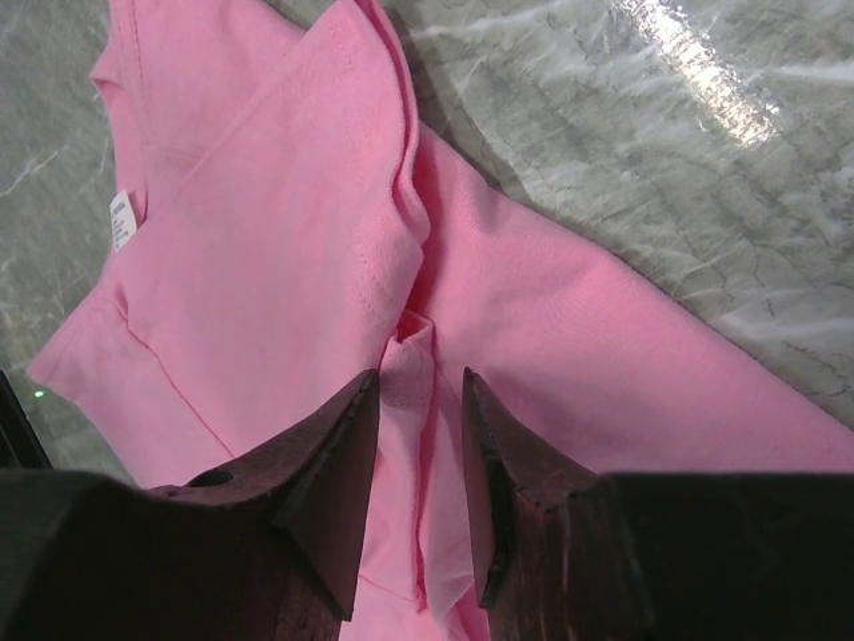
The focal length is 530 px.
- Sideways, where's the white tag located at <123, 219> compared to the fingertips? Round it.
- Left by 0.14 m
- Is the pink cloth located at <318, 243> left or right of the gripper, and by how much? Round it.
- Left by 0.03 m
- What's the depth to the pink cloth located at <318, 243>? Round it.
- About 0.17 m
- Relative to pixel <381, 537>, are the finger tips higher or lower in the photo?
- Higher
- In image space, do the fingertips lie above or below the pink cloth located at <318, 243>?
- Below
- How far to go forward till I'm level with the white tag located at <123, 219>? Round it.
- About 0.11 m
